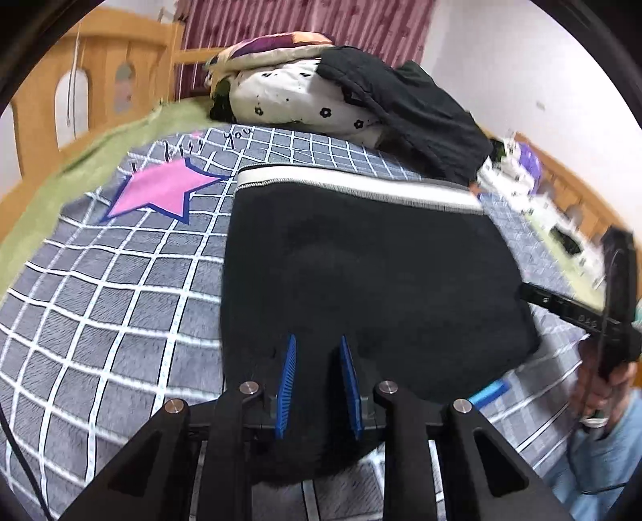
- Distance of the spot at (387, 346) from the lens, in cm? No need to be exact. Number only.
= 15
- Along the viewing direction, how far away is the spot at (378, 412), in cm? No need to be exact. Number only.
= 7
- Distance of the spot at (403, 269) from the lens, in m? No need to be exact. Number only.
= 0.20
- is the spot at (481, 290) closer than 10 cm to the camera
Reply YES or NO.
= NO.
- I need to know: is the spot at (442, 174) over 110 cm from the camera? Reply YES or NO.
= NO.
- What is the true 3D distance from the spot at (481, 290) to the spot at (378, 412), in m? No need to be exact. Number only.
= 0.19
